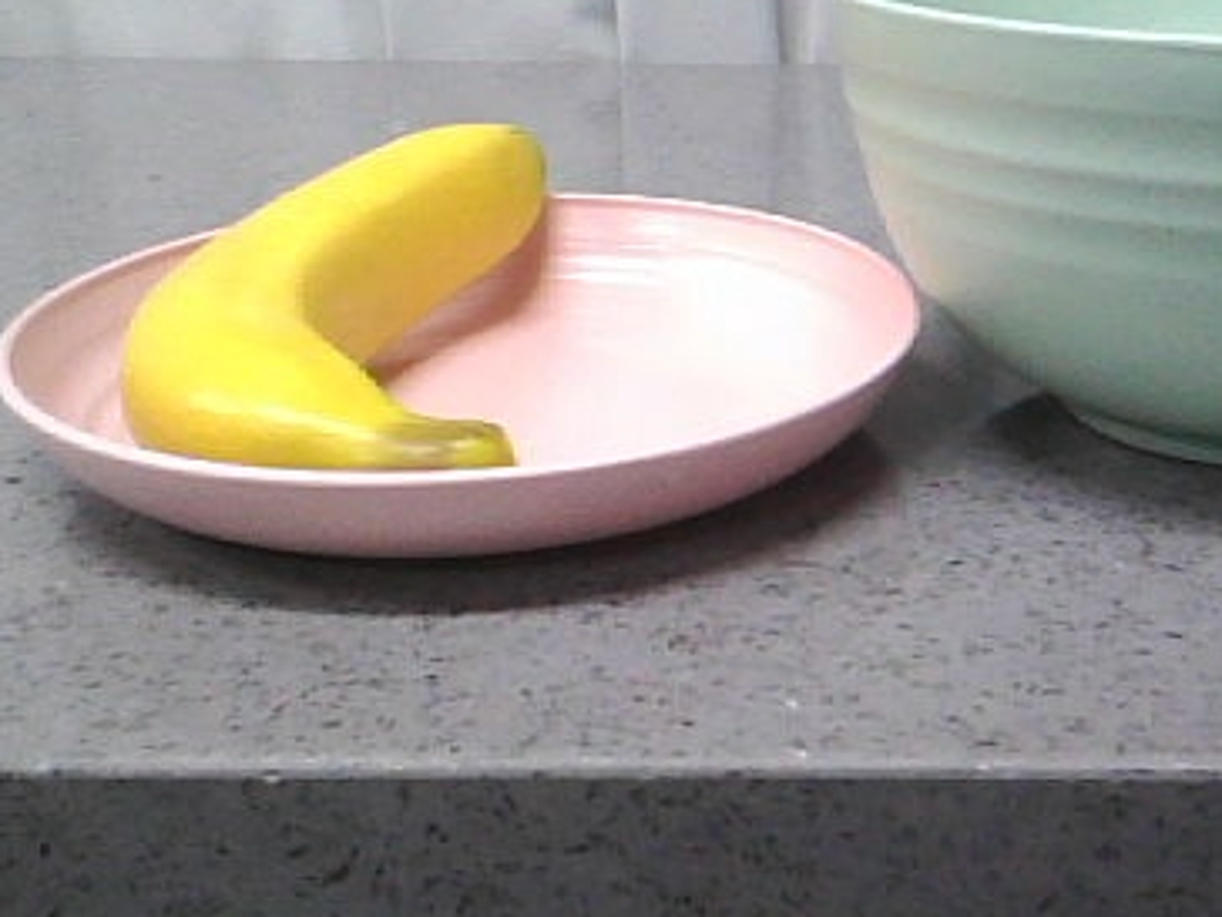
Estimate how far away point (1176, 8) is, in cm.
44.7
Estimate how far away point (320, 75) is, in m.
0.853
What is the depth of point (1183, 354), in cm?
30.6
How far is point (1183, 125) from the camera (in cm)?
27.8
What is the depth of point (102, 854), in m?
0.257
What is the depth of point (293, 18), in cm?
84.8
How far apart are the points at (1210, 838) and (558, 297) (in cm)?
26.2
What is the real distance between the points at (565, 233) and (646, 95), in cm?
40.8
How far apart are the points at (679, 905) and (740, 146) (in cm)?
64.2
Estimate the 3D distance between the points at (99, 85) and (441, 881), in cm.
73.1
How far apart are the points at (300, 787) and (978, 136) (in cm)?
16.4
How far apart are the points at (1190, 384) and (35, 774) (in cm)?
20.9
